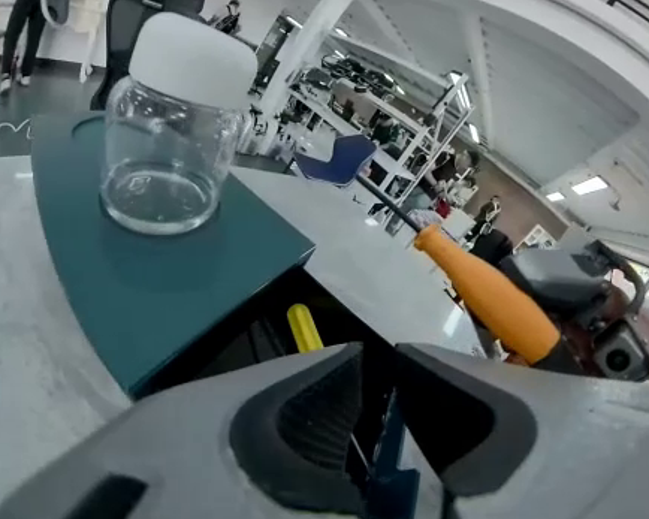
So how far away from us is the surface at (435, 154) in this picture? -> 1.91 m
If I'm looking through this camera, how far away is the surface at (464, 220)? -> 2.09 m
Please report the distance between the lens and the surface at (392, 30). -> 2.71 m
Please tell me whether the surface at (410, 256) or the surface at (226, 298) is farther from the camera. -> the surface at (410, 256)
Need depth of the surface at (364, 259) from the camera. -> 0.51 m
